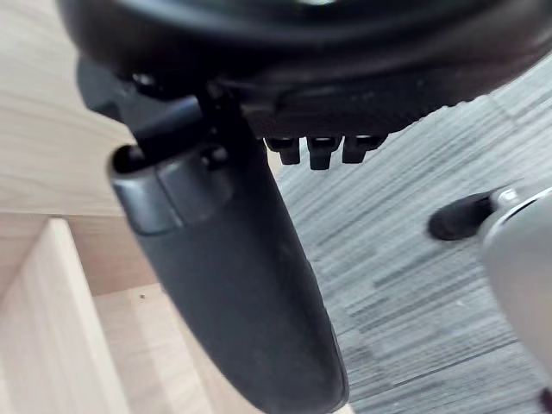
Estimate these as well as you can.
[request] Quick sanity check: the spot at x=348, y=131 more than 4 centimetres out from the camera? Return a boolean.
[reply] true
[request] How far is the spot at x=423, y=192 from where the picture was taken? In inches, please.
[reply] 21.9 inches
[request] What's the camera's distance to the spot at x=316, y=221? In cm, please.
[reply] 67.0 centimetres
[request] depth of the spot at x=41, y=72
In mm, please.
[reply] 244 millimetres
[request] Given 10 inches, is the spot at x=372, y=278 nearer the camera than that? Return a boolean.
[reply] false
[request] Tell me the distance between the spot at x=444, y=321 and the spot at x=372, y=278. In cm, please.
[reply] 15.7 centimetres
